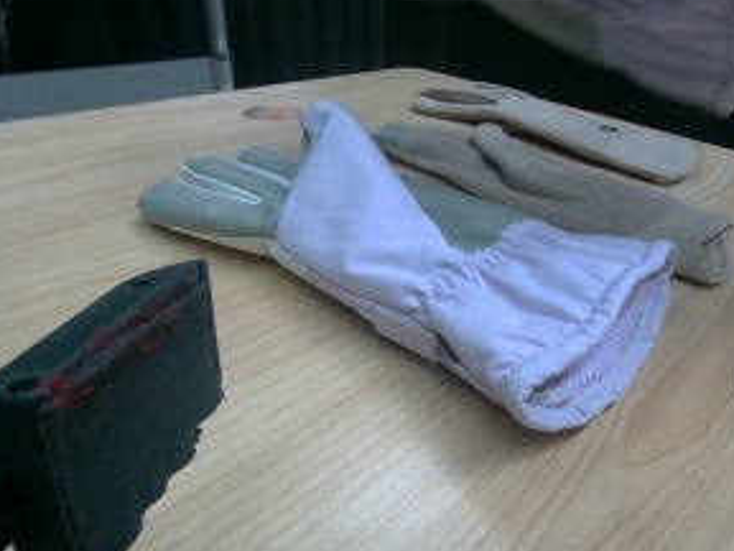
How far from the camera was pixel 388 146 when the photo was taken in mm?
379

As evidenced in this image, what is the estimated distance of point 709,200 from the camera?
13.12 inches

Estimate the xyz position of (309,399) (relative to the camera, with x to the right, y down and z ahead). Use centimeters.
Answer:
(-1.8, 4.1, 18.9)

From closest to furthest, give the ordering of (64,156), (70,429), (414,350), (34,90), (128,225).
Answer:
(70,429), (414,350), (128,225), (64,156), (34,90)

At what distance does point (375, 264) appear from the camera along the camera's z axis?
0.684ft

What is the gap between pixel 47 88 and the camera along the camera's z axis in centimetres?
109.1

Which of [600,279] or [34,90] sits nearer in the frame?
[600,279]

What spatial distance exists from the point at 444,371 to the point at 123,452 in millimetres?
142

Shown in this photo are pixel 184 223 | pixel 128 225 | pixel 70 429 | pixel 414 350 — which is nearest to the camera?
pixel 70 429

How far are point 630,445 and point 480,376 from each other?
0.054 m

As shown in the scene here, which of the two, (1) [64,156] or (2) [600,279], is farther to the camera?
(1) [64,156]

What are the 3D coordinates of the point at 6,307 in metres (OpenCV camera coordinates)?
(-0.140, 0.012, 0.234)

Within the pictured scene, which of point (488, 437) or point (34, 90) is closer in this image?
point (488, 437)

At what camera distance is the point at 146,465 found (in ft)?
0.245

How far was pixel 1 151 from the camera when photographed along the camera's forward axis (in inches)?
15.18

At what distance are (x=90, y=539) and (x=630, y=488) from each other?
0.143 meters

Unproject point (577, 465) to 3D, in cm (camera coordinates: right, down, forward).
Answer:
(6.4, 5.8, 16.2)

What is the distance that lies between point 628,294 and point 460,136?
0.266 meters

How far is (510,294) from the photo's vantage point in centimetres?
18.8

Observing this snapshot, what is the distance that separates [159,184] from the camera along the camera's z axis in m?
0.284

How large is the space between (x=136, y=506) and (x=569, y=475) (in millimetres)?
127

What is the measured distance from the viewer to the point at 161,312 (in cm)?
7.7

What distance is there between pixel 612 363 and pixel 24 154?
0.381 meters
